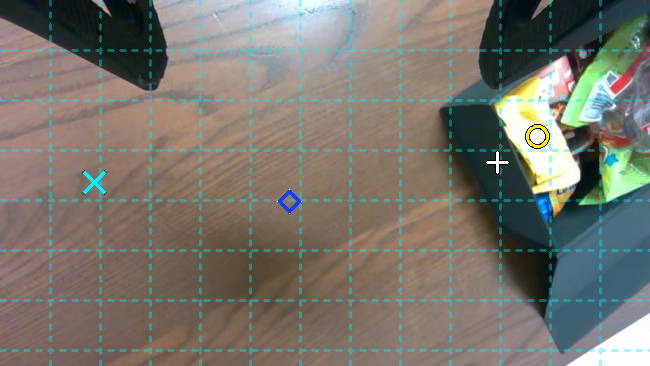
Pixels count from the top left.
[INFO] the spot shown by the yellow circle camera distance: 30.9cm
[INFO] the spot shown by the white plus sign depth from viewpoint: 33.6cm
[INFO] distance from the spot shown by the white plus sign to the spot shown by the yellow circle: 4.3cm
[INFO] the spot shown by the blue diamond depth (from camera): 34.0cm
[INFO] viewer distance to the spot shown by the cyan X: 29.4cm
